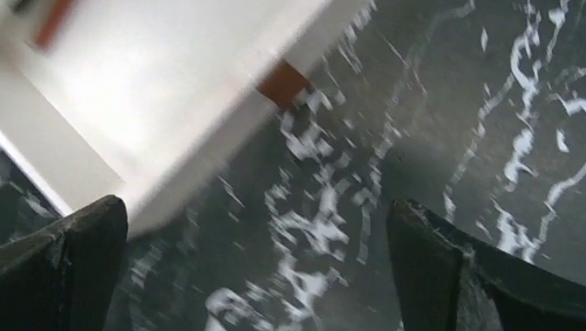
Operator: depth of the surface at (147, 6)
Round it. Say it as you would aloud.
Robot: twelve inches
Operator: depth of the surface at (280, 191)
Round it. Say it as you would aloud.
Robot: twelve inches
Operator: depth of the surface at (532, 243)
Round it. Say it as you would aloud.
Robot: eleven inches
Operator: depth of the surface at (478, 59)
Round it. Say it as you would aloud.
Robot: eleven inches
